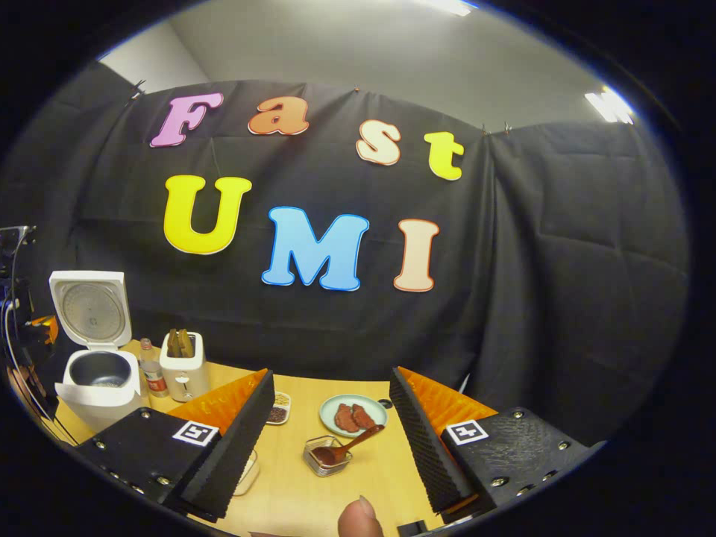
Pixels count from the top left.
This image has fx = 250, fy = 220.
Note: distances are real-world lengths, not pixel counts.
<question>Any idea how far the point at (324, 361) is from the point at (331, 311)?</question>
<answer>236 mm</answer>
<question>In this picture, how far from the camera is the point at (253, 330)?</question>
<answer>781 mm</answer>
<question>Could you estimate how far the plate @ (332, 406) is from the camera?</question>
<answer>603 mm</answer>
